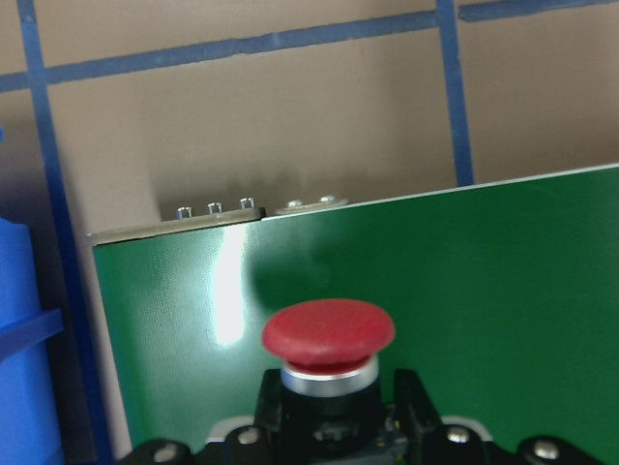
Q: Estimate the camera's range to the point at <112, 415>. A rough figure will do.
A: The point at <112, 415> sits about 28 centimeters away.
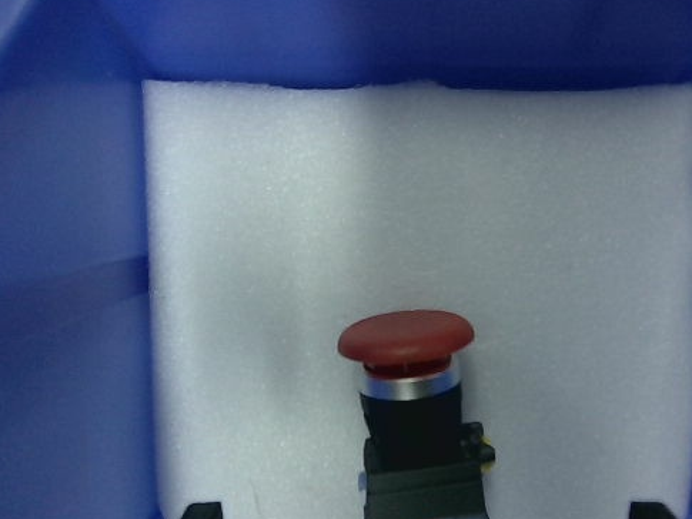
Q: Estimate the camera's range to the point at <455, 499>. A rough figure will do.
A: The point at <455, 499> sits about 18 centimeters away.
